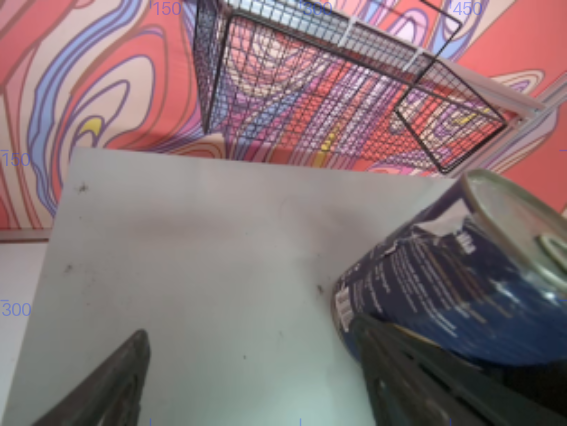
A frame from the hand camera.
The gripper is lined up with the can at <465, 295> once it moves 8.6 cm to the right and 1.5 cm up.
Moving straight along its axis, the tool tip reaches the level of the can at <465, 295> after 0.9 cm.
